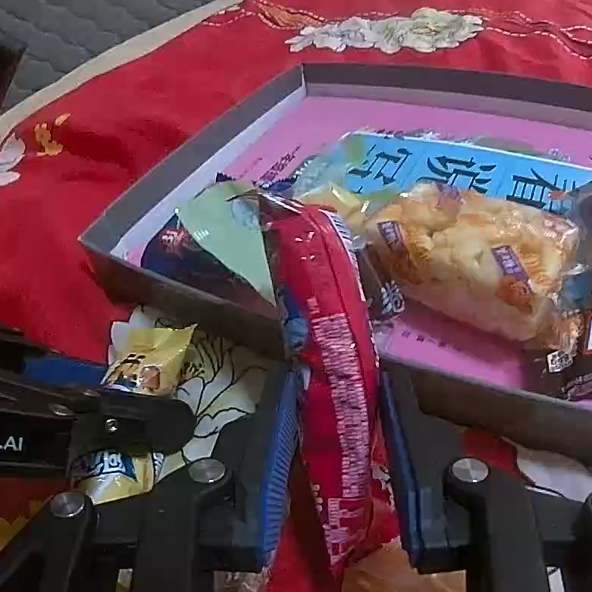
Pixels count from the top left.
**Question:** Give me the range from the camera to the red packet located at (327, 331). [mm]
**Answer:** 116

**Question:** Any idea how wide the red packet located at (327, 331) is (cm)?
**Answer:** 2

